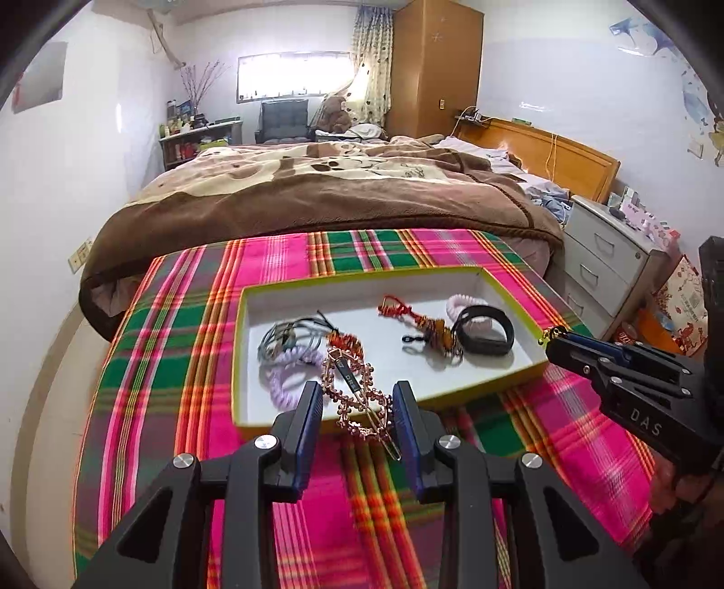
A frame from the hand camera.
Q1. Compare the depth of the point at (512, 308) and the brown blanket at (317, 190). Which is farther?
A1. The brown blanket at (317, 190)

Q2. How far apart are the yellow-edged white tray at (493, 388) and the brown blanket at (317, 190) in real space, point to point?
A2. About 29 in

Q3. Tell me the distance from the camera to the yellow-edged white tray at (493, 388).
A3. About 8 in

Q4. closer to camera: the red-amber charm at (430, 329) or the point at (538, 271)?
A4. The red-amber charm at (430, 329)

